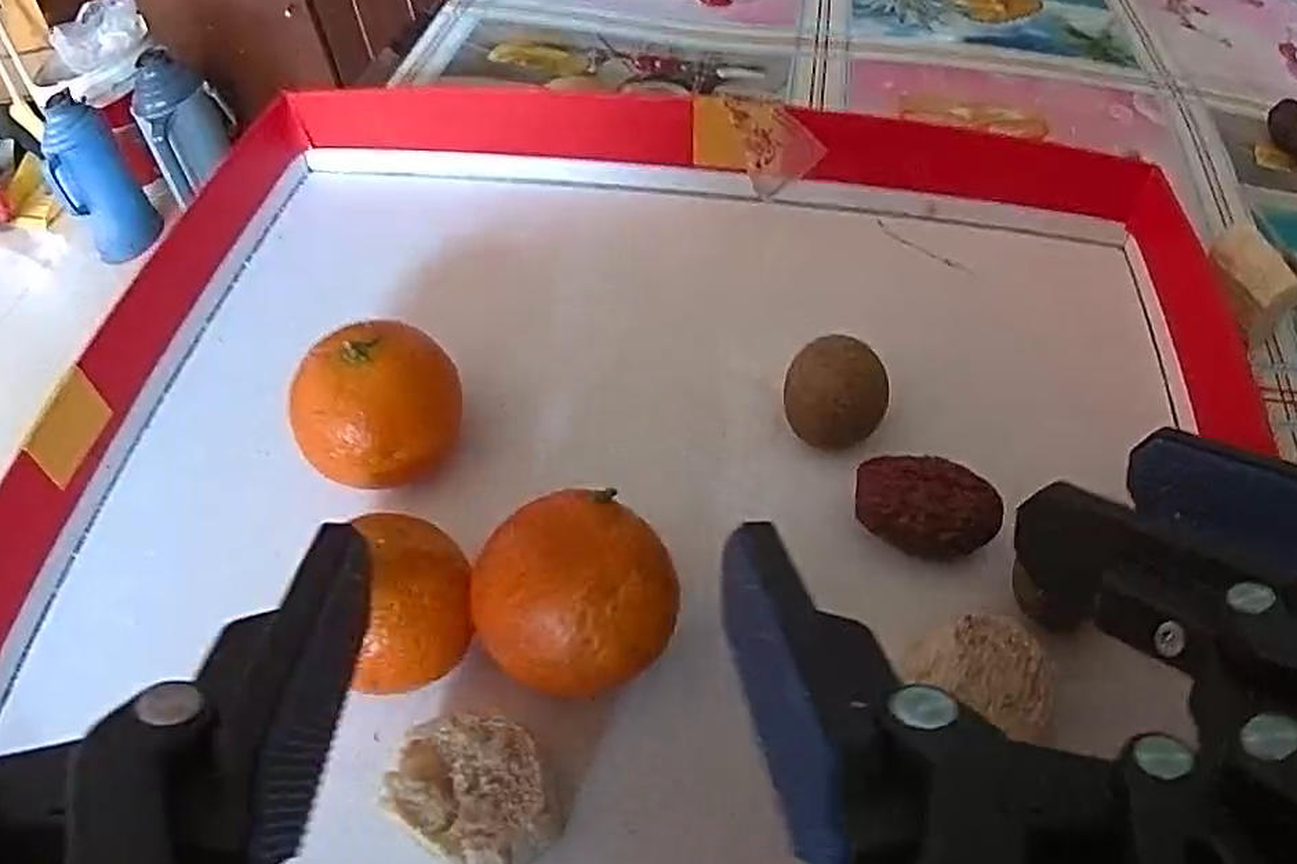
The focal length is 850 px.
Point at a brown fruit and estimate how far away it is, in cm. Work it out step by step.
Pixel: (838, 384)
Opposite edges: (836, 334), (836, 449)
Span in pixels = 449 - 334 = 115 px
Real span ≈ 2.3 cm
Distance from the camera = focal length · real span / span in pixels = 850 · 2.3 / 115 = 17.0 cm
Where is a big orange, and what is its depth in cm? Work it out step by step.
Pixel: (577, 590)
Opposite edges: (487, 652), (657, 538)
Span in pixels = √((657 - 487)² + (652 - 538)²) = 205 px
Real span ≈ 3.2 cm
Distance from the camera = focal length · real span / span in pixels = 850 · 3.2 / 205 = 13.3 cm
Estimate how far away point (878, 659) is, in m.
0.081
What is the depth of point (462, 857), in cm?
11.3
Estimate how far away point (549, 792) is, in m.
0.122
